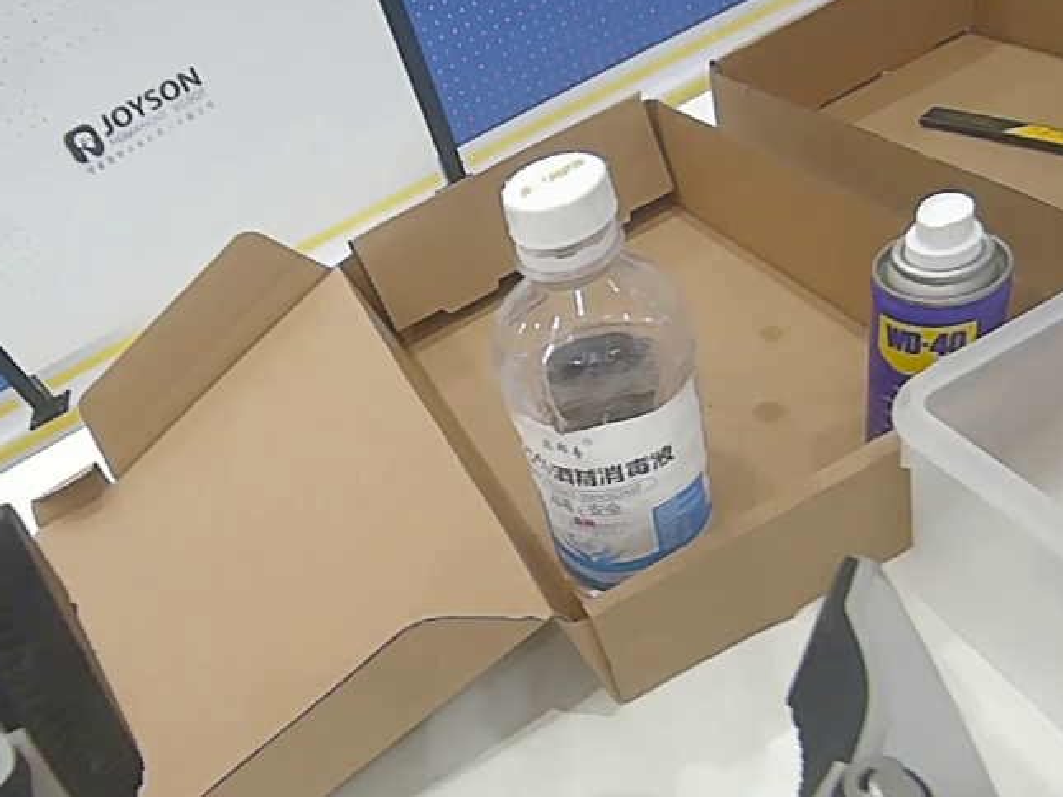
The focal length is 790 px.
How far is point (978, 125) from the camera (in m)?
0.447
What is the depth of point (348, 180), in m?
2.400
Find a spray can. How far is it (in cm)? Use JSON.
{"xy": [943, 282], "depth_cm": 26.0}
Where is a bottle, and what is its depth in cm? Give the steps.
Position in the image: (590, 341)
Edge pixels: (504, 397), (695, 333)
Size in the image = sqrt((695 - 504)^2 + (397 - 333)^2) = 201 px
Actual size: about 6.1 cm
Distance from the camera = focal length * actual size / size in the image = 790 * 6.1 / 201 = 24.0 cm
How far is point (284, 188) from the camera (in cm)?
236.0
